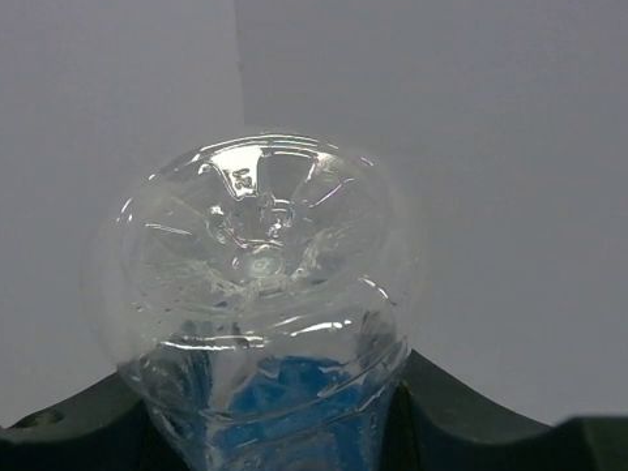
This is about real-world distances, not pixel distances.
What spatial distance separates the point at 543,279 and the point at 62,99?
13.98 inches

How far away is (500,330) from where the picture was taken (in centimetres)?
40.3

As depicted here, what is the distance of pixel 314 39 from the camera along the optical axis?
0.394m

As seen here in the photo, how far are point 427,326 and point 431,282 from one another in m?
0.048

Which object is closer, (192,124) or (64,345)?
(64,345)

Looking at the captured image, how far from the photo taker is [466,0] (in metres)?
0.315

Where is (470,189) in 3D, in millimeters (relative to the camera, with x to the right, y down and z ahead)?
(112, -32, 365)

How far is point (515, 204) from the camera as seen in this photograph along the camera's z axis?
0.350 metres

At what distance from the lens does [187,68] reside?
1.357 feet

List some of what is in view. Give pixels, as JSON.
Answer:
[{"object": "clear bottle", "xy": [261, 247]}]

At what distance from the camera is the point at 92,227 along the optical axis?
0.390 m

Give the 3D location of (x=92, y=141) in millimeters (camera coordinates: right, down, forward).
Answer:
(-159, -67, 368)

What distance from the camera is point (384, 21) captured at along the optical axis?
1.159 feet

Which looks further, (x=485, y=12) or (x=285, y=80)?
(x=285, y=80)

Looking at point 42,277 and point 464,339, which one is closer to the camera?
point 42,277

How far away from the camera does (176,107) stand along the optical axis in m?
0.417

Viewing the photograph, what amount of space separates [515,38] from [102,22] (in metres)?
0.267

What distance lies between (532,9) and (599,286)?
182 mm
